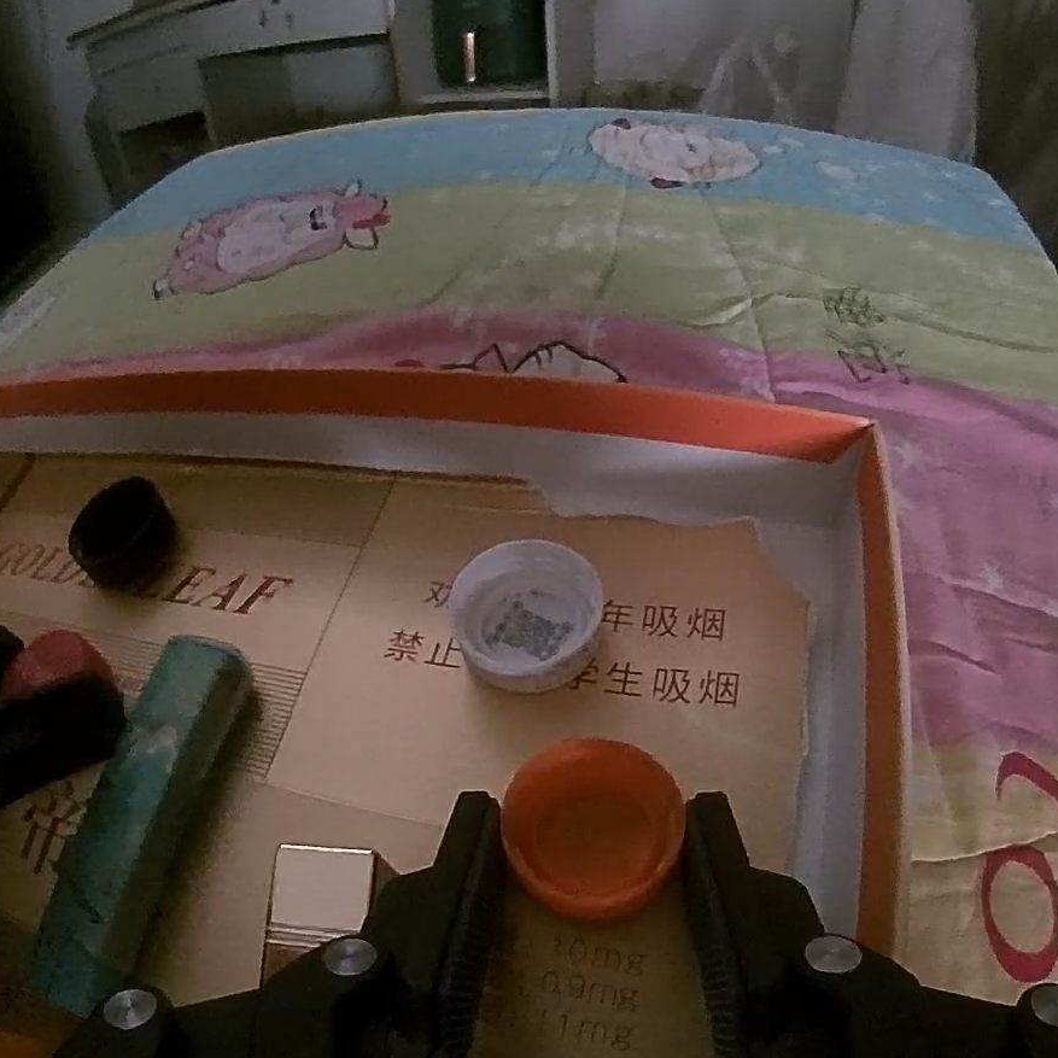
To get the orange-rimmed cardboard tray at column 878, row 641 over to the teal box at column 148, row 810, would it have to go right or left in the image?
left

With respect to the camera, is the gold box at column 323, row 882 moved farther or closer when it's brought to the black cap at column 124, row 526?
farther

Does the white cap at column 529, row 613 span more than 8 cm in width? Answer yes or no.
no

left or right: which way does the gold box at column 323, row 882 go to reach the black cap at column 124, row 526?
left

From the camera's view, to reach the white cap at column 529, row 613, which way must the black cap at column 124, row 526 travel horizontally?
right

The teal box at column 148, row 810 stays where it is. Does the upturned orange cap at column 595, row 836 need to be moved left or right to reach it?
left

